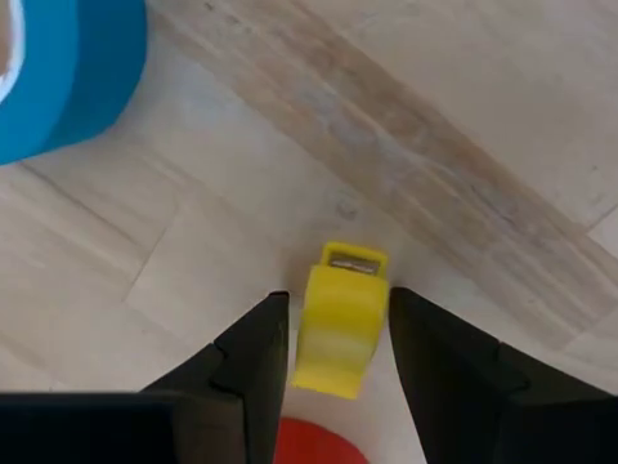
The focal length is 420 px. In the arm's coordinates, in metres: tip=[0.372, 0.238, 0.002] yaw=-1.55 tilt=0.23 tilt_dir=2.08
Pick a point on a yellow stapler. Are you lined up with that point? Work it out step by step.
Yellow stapler: pixel (337, 316)
Going straight down, the gripper lands at: (338, 305)
Gap right in the picture ≈ 0.001 m
Gap up in the picture ≈ 0.006 m (measured parallel to the ground, though from here the point appears below the landing spot)
Picture right, in the arm's axes = (cos(yaw), sin(yaw)) = (cos(-1.55), sin(-1.55)) = (0.021, -1.000)
Picture up, in the arm's axes = (-sin(yaw), cos(yaw)) = (1.000, 0.021)
Move = gap right · picture right + gap up · picture up = 0.001 · (0.021, -1.000) + 0.006 · (1.000, 0.021) = (0.006, -0.001) m
Goal = tip + move = (0.372, 0.238) + (0.006, -0.001) = (0.378, 0.237) m
Length of the move = √(0.006² + (-0.001)²) = 0.006 m
Lined up (within 0.02 m)? 0.006 < 0.02, so yes
